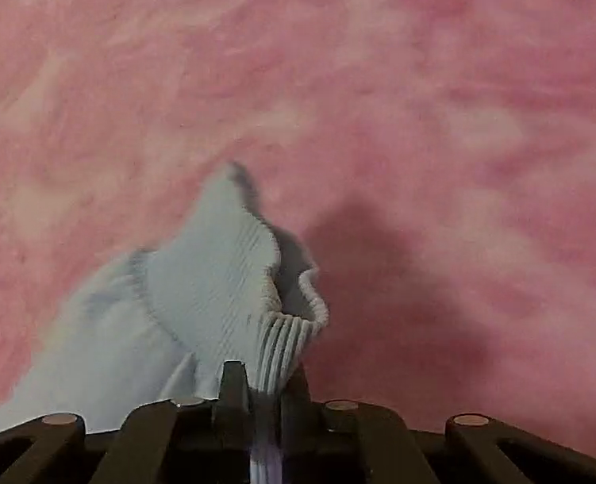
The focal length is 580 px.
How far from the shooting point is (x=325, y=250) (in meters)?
0.217

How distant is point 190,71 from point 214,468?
0.841 ft

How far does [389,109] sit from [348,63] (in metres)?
0.036

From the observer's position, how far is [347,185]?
0.223 metres

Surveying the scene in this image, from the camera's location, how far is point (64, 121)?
0.367 metres

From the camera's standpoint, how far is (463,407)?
0.544ft

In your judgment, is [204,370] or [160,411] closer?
[160,411]

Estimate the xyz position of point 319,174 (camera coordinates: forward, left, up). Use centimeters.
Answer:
(23.4, -0.9, 2.6)

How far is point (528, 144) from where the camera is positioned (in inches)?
7.40

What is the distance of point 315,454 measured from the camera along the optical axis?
3.54 inches

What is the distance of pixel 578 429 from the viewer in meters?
0.145

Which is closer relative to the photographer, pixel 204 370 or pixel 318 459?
pixel 318 459

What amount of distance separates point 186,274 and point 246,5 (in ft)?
0.648

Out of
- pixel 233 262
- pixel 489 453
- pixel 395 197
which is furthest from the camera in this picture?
pixel 395 197

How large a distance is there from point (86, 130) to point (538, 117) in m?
0.266

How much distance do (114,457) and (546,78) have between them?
18.5 centimetres

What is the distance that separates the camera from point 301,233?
227mm

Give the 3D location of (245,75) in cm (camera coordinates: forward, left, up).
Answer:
(28.2, 2.5, 8.1)

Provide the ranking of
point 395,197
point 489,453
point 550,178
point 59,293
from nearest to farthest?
point 489,453 < point 550,178 < point 395,197 < point 59,293

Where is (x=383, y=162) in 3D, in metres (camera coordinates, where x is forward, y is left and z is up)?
(0.218, -0.032, 0.030)

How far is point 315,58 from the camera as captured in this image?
0.261 metres

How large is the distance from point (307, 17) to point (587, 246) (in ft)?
0.579

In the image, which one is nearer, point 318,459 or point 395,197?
point 318,459
